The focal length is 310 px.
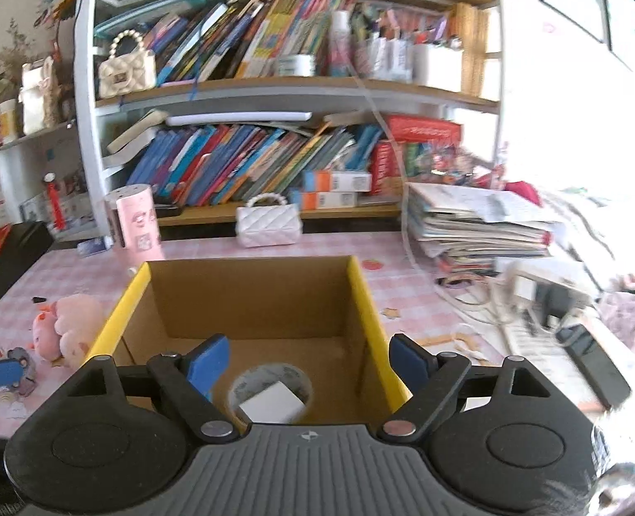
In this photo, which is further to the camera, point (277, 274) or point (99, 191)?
point (99, 191)

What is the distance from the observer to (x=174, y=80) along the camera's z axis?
1.732ft

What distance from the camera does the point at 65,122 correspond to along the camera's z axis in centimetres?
49.8

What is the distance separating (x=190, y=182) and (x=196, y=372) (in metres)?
0.65

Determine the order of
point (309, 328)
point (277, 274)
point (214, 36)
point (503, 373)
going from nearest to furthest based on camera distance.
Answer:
point (503, 373), point (277, 274), point (309, 328), point (214, 36)

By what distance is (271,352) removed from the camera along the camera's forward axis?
0.36m

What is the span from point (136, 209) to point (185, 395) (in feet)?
1.40

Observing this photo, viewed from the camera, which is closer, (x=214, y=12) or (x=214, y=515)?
(x=214, y=515)

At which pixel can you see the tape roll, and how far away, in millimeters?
(270, 373), 296 millimeters

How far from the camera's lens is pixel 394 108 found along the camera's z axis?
80.2 cm

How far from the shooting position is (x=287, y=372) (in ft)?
0.96

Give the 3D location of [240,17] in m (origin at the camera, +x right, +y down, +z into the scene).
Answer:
(-0.155, -0.508, 0.493)

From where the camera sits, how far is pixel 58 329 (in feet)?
0.93

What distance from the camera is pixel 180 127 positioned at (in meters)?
0.61

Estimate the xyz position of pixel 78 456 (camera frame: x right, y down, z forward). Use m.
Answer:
(-0.045, 0.037, 0.036)

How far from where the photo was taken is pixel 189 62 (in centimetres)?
51.8

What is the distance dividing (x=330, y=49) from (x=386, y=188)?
0.36 meters

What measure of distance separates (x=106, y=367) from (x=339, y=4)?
0.74 metres
